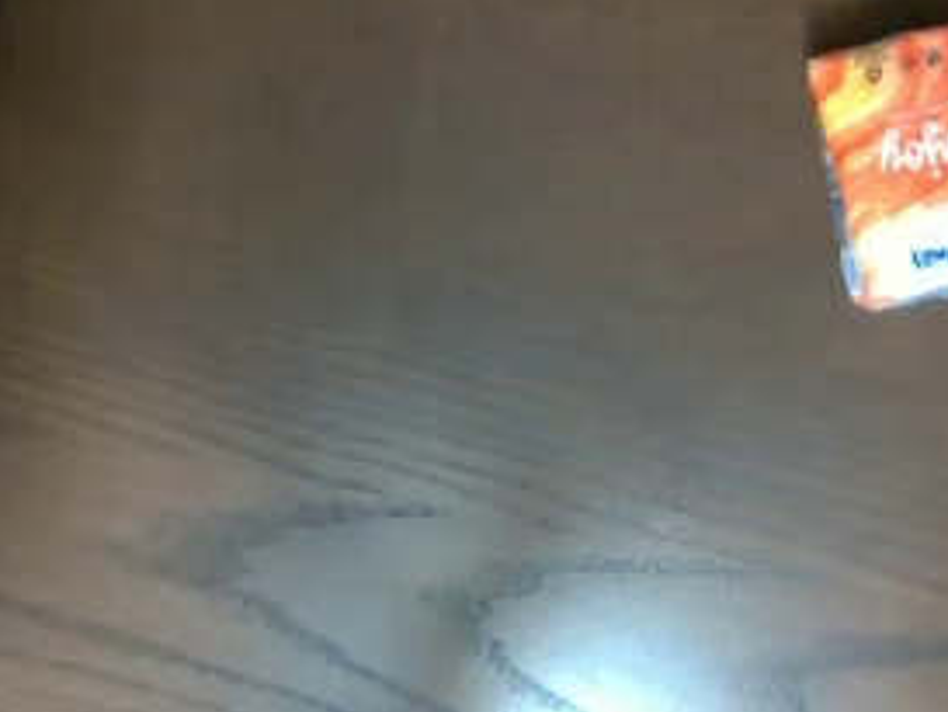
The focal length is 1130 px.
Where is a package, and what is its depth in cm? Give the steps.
Position in the image: (908, 92)
Edges: (899, 37), (945, 293)
Apparent size = sqrt((945 - 899)^2 + (293 - 37)^2) = 260 px
Real size ≈ 7.3 cm
Distance = focal length * real size / apparent size = 1130 * 7.3 / 260 = 31.7 cm
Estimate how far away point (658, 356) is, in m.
0.368
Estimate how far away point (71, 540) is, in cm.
39.9
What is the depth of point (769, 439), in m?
0.370
